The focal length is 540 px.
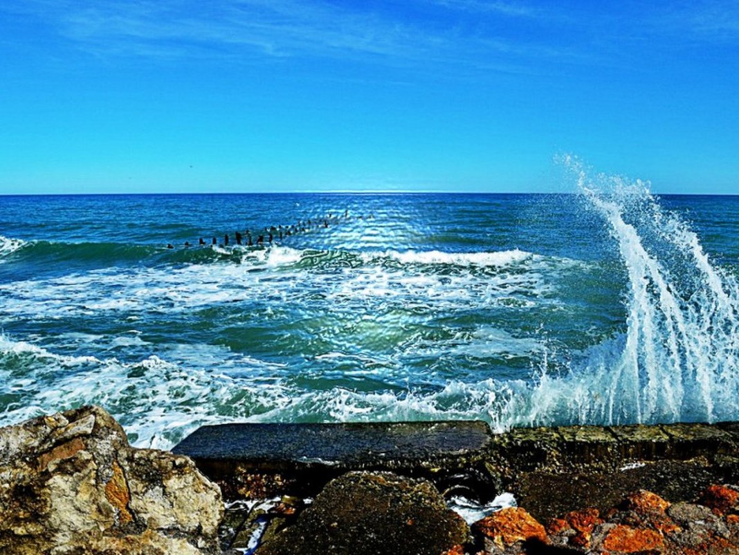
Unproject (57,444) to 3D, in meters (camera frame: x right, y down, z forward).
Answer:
(-1.35, 0.72, 2.32)

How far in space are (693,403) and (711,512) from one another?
3.07 m

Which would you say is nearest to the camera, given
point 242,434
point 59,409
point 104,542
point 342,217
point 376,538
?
point 104,542

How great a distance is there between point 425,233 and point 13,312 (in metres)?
25.5

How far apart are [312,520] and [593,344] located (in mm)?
6601

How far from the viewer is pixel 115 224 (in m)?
39.7

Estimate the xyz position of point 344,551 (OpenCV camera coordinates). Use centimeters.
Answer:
(-11, 124, 244)

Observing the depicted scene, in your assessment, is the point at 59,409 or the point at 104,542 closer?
the point at 104,542

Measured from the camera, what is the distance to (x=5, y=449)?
229cm

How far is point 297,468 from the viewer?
3.28m

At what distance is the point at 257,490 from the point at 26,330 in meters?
7.98

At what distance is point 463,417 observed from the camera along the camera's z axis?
17.2 ft

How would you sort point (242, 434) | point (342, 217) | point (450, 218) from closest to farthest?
1. point (242, 434)
2. point (450, 218)
3. point (342, 217)

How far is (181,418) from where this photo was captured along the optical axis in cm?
552

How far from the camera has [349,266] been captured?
17641mm

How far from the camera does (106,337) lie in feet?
28.9

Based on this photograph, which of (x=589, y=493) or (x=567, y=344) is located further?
(x=567, y=344)

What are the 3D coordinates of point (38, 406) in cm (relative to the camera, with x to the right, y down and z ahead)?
(-367, 143, 594)

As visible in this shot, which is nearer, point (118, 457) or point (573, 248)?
point (118, 457)

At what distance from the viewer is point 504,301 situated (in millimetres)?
11117

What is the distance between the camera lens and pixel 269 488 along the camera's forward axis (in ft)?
10.7

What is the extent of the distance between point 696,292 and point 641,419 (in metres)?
8.51

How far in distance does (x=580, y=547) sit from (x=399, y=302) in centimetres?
909
